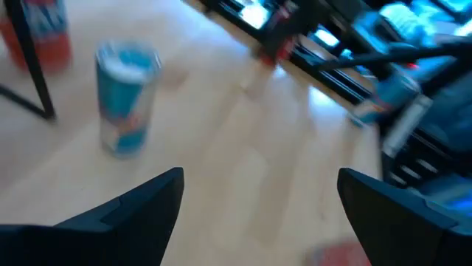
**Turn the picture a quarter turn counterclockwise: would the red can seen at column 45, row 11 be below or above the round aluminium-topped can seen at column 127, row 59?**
Below.

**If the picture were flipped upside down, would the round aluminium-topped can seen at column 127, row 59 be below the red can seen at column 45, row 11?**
No.

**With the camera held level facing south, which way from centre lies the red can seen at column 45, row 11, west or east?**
East.

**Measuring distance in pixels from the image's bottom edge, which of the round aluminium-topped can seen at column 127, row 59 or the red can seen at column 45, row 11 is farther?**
The red can.

